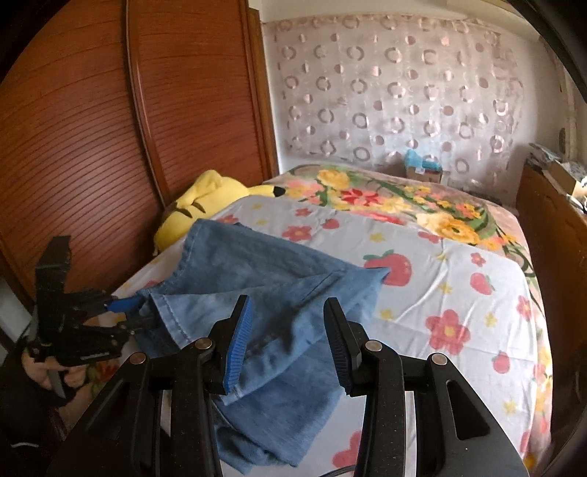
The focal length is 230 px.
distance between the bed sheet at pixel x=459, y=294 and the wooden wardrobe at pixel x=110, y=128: 103.9 centimeters
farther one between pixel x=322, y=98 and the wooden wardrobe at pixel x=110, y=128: Pixel x=322, y=98
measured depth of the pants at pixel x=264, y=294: 25.5 centimeters
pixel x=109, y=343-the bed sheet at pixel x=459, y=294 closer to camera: Pixel x=109, y=343
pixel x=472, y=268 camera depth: 28.1 centimeters
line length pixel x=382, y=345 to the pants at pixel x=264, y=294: 19.3 centimeters
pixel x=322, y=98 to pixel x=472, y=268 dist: 197.3 centimeters
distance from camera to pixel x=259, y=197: 55.3 centimeters
